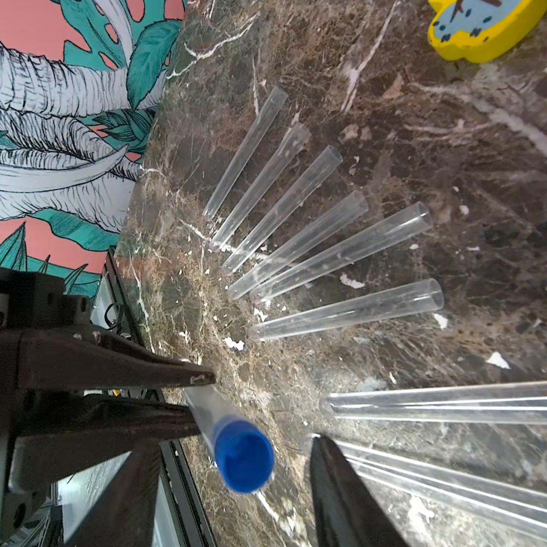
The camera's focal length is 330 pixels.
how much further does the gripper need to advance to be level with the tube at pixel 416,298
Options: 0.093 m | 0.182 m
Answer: 0.093 m
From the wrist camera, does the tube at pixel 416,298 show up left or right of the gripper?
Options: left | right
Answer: right
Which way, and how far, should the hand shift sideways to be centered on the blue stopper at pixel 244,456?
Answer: right 0.004 m
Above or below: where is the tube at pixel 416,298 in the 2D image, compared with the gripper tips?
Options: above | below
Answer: above
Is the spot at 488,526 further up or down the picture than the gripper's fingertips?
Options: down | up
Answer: down
